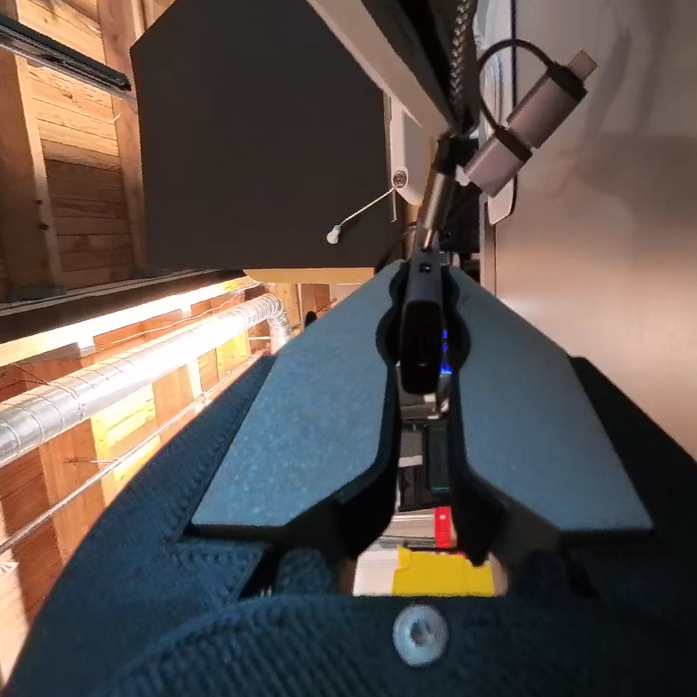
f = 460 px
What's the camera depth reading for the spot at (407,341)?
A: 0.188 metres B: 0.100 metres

B

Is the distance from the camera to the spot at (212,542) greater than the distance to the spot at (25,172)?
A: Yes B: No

B

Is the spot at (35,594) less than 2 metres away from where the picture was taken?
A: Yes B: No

B

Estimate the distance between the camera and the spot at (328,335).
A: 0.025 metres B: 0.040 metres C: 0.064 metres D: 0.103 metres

D

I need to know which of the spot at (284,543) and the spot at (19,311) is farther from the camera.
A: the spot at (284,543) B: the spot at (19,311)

B

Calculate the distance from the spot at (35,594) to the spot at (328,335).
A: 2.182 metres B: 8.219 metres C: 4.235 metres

C

